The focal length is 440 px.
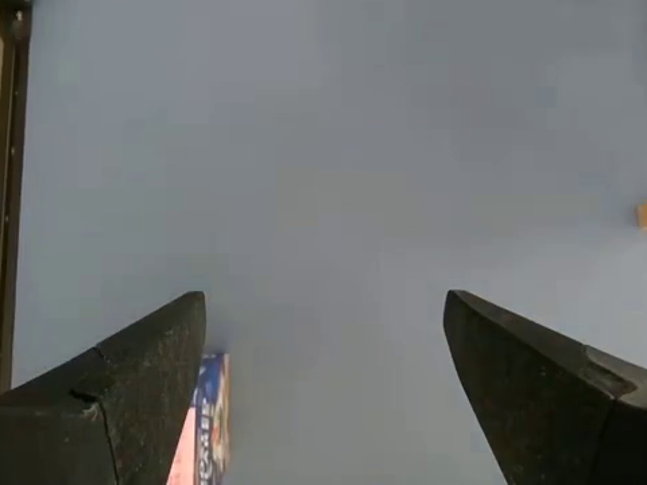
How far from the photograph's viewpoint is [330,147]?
0.333 metres

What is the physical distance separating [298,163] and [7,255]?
0.723ft

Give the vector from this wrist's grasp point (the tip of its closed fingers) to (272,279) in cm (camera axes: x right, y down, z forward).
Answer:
(-4.0, 0.9, 20.9)

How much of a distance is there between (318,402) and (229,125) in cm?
21.3

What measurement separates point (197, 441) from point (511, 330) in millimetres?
170

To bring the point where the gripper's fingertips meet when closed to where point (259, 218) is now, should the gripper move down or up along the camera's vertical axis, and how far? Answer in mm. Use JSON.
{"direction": "up", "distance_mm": 35}

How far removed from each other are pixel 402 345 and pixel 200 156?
0.204 meters

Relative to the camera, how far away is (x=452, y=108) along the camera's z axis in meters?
0.346

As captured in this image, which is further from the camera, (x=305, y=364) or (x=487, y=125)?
(x=487, y=125)

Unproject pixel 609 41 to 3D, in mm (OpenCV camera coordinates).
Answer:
(231, -163, 366)

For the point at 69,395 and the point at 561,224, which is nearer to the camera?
the point at 69,395

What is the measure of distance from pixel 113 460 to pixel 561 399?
0.224 feet

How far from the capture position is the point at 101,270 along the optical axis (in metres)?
0.305

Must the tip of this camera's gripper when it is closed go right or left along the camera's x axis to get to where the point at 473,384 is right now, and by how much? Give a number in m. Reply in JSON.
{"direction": "right", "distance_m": 0.029}

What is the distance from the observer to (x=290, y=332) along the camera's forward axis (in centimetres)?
31.7

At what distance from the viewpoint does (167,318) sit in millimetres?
86

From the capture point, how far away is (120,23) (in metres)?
0.321

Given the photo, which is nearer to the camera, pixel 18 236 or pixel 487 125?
pixel 18 236

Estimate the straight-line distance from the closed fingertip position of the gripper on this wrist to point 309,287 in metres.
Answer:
0.212

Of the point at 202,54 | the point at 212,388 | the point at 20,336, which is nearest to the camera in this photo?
the point at 212,388

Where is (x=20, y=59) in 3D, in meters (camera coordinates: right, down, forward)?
(-0.227, -0.137, 0.310)

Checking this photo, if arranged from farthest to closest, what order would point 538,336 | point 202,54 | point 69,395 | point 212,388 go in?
1. point 202,54
2. point 212,388
3. point 538,336
4. point 69,395

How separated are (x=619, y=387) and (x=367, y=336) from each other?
0.263m

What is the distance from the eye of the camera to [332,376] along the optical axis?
1.039 feet

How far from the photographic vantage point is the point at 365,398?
0.318 m

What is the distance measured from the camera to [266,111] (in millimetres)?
329

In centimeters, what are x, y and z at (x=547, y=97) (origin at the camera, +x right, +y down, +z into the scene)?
(17.7, -11.5, 35.6)
